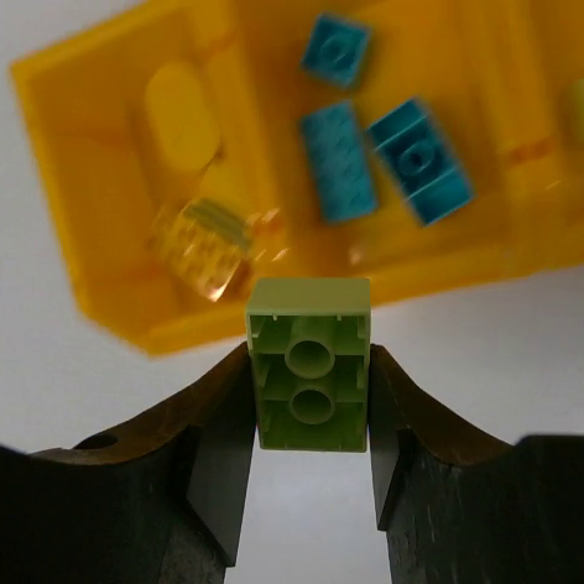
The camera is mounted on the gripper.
Question: A point further along the ray from the light green brick located at (308, 324) past the blue brick located at (417, 155) lies on which side of the blue brick located at (417, 155), left or right?
Answer: right

Question: If a cover slid in from the right edge of the image, would the light green brick located at (308, 324) be hidden before or after the blue brick located at (417, 155)?
Answer: after

Question: If only the right half of the picture were kept, would the part of the bright-yellow tray located at (495, 64) be cropped out?
Answer: no

